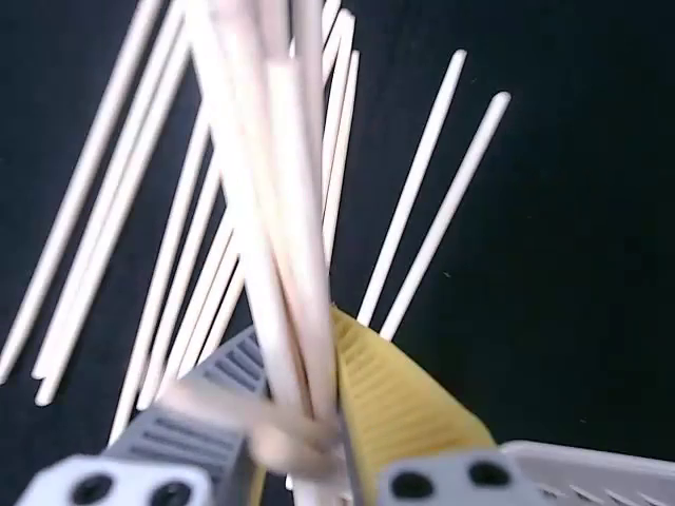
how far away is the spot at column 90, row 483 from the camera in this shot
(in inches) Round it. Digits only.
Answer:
3
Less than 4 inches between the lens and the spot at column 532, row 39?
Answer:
No.
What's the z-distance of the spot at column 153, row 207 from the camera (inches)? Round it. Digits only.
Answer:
8
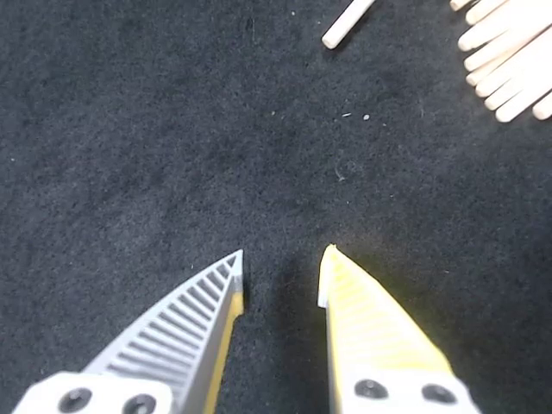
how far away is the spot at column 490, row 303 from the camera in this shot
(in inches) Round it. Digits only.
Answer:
5
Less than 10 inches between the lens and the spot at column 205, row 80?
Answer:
Yes.
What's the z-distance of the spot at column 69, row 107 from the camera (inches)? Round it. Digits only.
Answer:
6
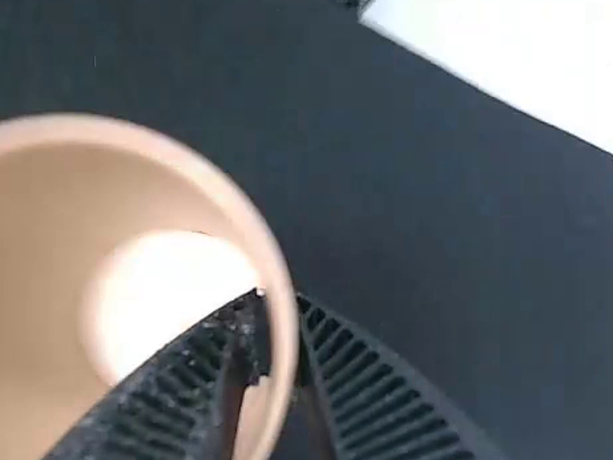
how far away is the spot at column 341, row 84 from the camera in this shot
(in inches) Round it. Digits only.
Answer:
12
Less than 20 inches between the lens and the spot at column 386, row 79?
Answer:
Yes.
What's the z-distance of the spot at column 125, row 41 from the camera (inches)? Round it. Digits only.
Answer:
10
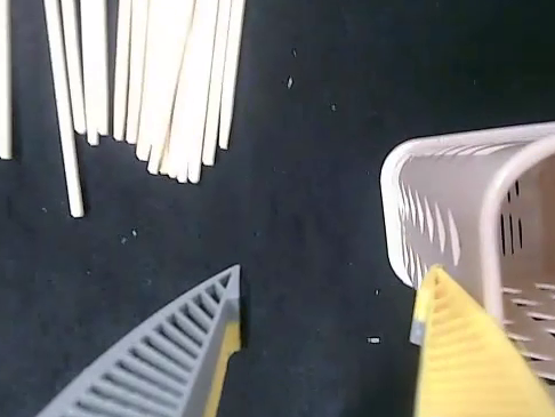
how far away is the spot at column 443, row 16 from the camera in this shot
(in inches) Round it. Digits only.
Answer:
10
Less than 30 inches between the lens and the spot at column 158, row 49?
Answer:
Yes.
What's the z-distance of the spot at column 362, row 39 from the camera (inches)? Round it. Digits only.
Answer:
10
